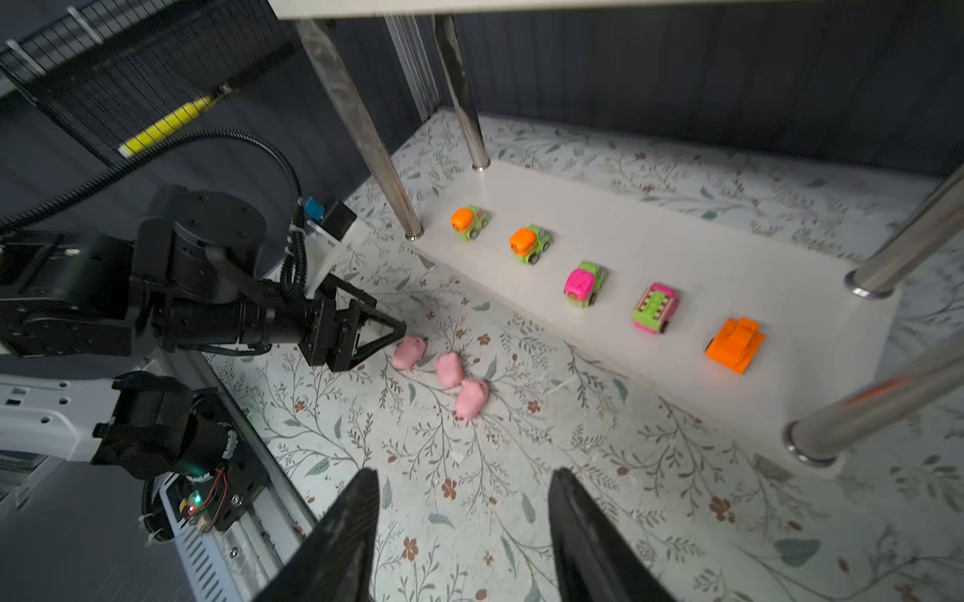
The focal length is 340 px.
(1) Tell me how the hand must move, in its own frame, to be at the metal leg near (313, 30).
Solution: 129 millimetres to the left, then 148 millimetres up, then 303 millimetres forward
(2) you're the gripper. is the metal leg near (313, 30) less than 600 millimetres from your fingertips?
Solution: Yes
